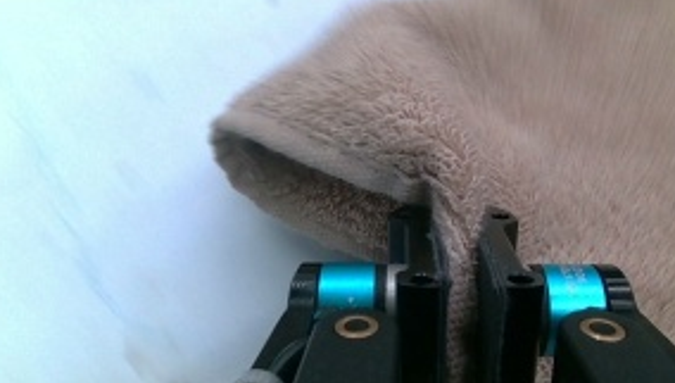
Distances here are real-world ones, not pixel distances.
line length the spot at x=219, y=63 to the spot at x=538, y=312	139 millimeters.
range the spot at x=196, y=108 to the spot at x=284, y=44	38 millimeters.
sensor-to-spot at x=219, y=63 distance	180 millimeters.
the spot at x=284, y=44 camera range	183 millimeters.
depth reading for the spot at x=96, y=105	172 millimeters.
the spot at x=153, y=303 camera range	133 millimeters.
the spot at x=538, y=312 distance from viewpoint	75 millimeters.
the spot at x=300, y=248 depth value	127 millimeters.
